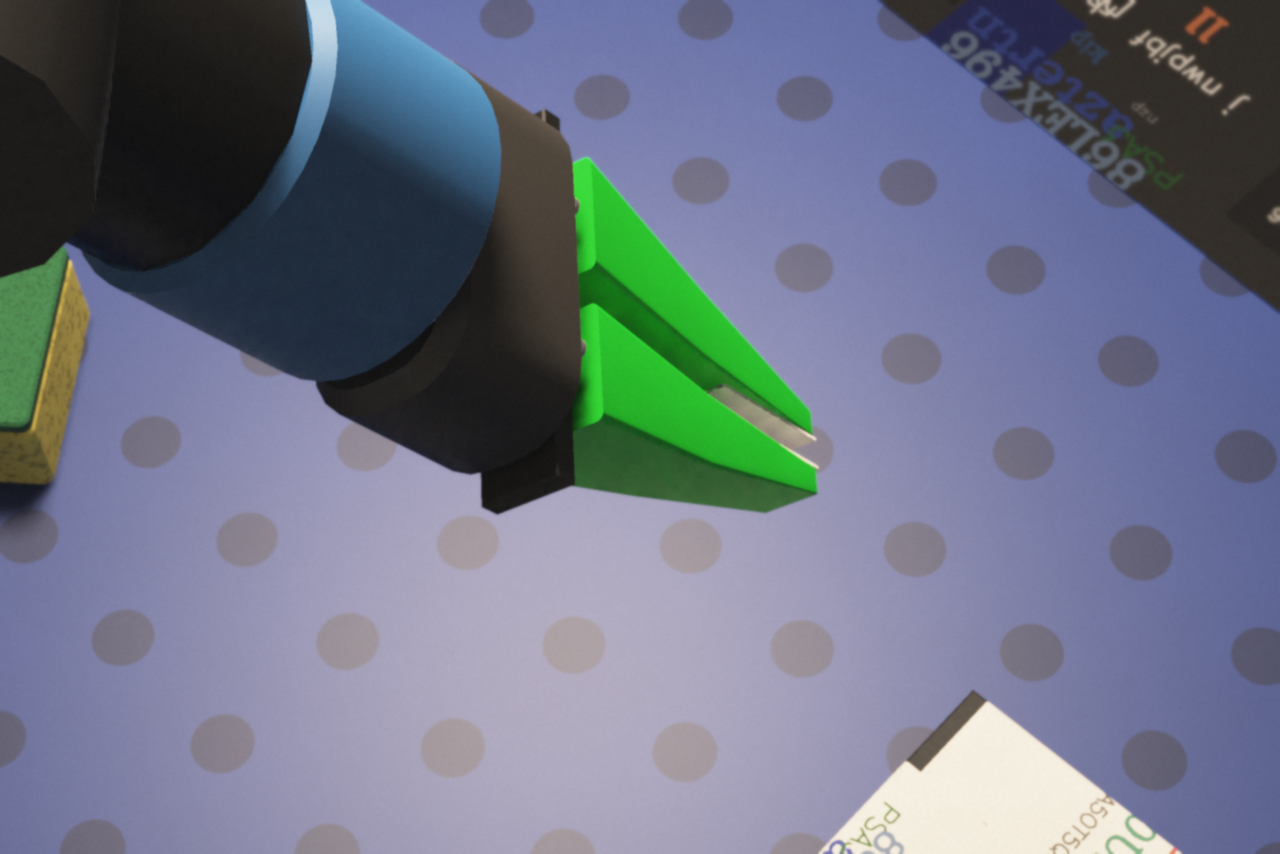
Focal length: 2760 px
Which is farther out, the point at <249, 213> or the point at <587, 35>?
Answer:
That's the point at <587, 35>.
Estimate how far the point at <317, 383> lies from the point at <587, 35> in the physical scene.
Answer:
I'd say 0.494 m.
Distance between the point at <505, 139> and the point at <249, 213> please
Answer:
The distance is about 0.082 m.
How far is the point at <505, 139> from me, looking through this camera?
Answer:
0.556 m, roughly.
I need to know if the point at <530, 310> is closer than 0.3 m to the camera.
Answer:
No.
